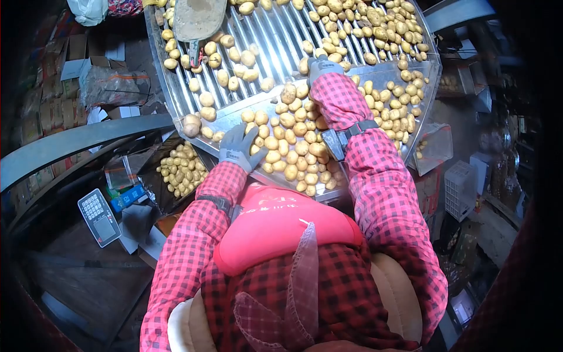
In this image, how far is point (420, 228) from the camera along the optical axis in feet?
0.631

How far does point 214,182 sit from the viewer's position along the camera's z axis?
0.431 metres

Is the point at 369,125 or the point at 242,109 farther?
the point at 242,109

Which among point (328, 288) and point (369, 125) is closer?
point (328, 288)

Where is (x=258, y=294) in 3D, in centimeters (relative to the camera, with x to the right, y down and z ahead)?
(-1.1, 10.4, 13.1)

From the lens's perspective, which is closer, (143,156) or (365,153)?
(365,153)

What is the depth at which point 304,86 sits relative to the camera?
18.26 inches

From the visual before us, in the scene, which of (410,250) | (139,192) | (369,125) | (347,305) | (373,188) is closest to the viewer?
(347,305)

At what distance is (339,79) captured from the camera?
33.2 centimetres

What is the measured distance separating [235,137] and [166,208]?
23.92 inches

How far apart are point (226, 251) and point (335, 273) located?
0.153m

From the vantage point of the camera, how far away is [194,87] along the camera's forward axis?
1.576 feet

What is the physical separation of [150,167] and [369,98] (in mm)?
1017

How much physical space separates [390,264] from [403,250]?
0.026 meters

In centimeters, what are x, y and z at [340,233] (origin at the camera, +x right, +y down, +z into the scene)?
(9.5, 8.1, 22.4)

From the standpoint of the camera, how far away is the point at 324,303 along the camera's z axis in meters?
0.111

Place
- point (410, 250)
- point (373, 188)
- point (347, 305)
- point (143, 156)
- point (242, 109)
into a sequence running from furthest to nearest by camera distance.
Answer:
point (143, 156), point (242, 109), point (373, 188), point (410, 250), point (347, 305)

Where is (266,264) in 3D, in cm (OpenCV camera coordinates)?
(-0.4, 9.3, 17.2)

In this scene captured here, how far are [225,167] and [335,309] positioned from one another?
1.393 feet

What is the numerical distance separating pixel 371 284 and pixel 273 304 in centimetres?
9.1

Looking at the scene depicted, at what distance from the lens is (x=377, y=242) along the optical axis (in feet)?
0.732

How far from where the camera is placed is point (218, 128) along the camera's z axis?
1.799 feet

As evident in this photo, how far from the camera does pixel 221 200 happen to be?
420 mm
